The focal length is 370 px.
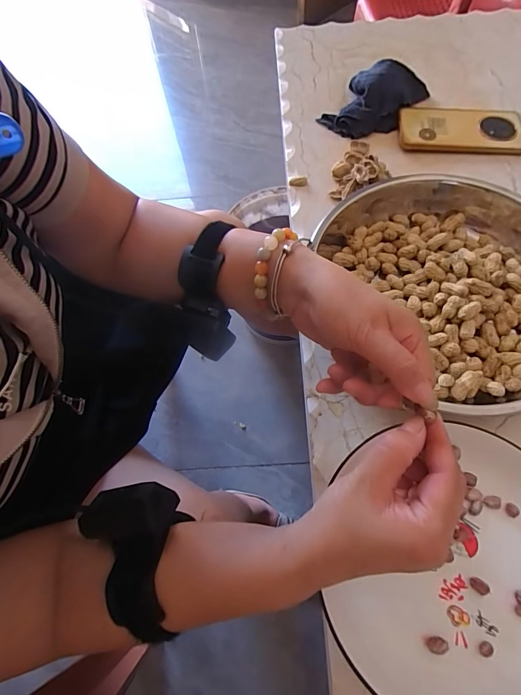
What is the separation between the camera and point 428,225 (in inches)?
17.05

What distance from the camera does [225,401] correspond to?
874 mm

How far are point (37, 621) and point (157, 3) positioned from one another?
108.38 inches

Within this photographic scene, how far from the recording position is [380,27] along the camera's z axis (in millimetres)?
655

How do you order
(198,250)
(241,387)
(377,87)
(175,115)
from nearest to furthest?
(198,250) → (377,87) → (241,387) → (175,115)

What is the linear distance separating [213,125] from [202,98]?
0.183 meters

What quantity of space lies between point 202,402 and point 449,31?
84.9cm

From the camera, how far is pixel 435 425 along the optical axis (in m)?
0.236

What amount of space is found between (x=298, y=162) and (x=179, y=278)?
309mm

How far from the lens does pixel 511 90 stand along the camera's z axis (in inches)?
21.88

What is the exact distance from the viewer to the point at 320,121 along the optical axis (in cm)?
55.2

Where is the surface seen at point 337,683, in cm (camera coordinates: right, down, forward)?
(5.7, 24.8, 27.2)

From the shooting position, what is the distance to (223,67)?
151.7 centimetres

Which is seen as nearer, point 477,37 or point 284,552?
point 284,552

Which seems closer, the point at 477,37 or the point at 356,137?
the point at 356,137

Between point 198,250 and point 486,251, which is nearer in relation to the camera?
point 198,250

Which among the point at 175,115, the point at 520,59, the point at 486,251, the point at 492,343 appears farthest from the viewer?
the point at 175,115

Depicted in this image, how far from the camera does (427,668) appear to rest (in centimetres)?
25.8

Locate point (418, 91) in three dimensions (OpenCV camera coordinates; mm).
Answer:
(235, -381, 550)

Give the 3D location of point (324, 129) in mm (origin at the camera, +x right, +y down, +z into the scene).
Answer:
(95, -322, 546)

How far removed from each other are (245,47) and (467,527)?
1.934 m

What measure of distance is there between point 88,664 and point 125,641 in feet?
1.111

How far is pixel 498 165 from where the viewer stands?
494mm
